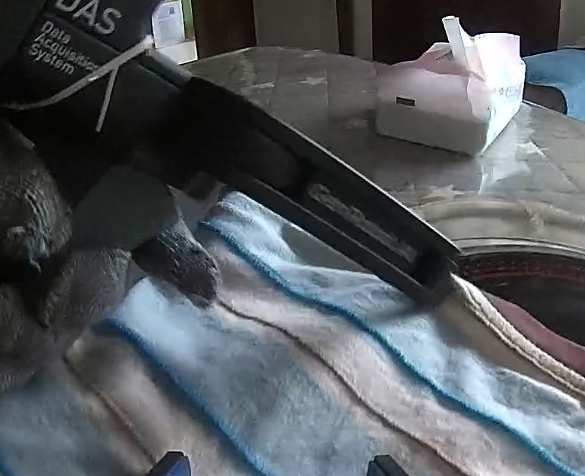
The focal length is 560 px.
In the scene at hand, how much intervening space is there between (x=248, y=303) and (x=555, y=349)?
12.4 cm

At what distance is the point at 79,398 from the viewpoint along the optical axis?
178 millimetres

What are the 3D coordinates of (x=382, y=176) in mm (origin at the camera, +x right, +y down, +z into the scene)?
(57, -40, 353)

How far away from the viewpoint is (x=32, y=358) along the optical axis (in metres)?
0.149

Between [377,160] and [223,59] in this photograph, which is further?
[223,59]

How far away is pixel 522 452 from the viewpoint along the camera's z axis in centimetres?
16.7

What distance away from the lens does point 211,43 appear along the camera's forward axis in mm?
3023

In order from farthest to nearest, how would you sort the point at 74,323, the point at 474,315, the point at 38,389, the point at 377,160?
the point at 377,160
the point at 474,315
the point at 38,389
the point at 74,323

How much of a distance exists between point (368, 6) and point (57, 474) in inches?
96.56

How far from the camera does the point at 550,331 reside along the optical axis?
0.211 m

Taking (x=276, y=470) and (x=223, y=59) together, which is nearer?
(x=276, y=470)

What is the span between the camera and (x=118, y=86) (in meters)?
0.121

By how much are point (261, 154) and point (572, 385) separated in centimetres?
14.7

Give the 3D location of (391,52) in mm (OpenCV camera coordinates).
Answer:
(438, -839, 2391)

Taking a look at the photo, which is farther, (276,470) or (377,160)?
(377,160)

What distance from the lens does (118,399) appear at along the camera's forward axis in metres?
0.177

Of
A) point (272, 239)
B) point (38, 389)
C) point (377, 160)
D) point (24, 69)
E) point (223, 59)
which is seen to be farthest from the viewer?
point (223, 59)

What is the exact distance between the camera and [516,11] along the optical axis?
1924 mm

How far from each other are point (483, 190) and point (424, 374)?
18.2cm

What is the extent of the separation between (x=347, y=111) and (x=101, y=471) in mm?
376

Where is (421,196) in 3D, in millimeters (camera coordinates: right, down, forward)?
(76, -26, 329)

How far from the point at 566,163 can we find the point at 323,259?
0.757ft

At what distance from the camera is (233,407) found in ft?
0.568
